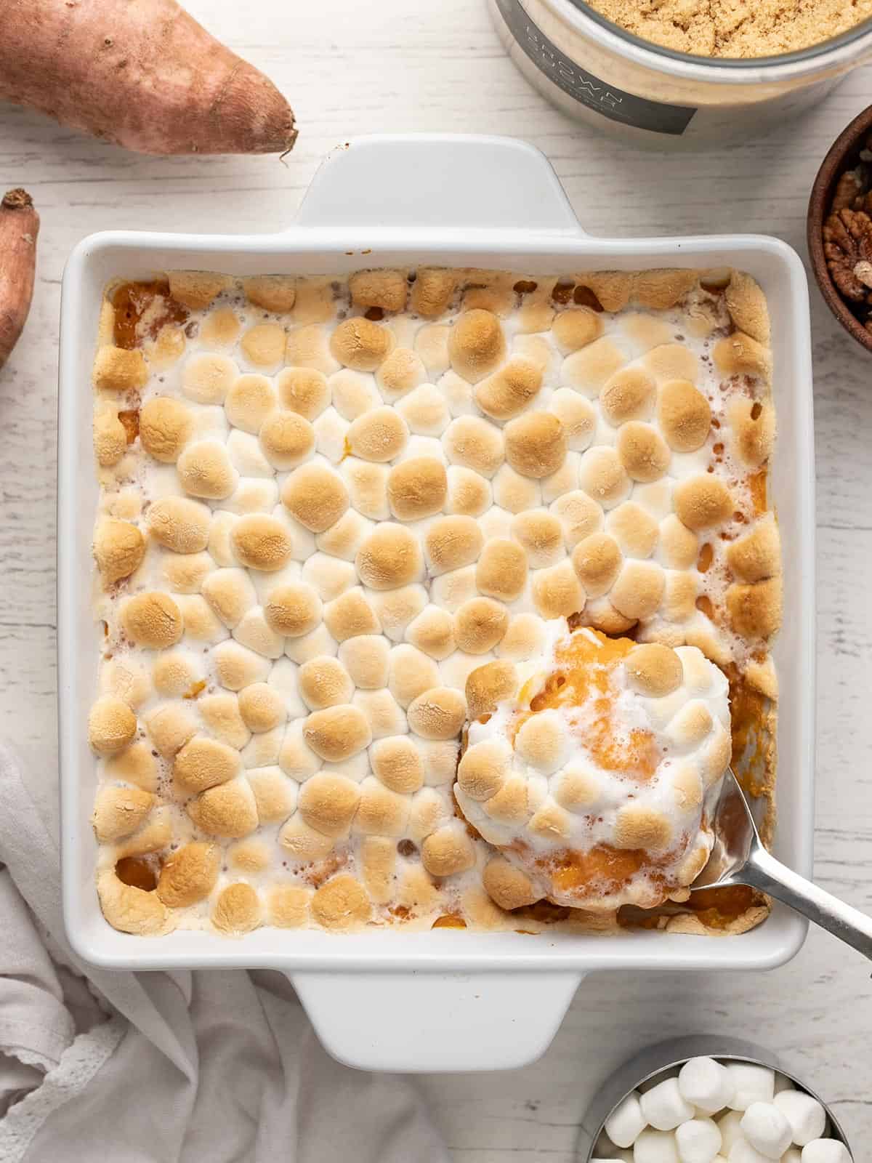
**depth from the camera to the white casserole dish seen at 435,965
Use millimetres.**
approximately 554 mm

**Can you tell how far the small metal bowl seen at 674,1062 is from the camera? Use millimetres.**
approximately 601 mm

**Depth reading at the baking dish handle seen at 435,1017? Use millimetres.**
approximately 558 mm

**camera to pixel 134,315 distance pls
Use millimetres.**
approximately 575 mm

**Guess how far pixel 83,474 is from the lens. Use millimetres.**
approximately 559 mm

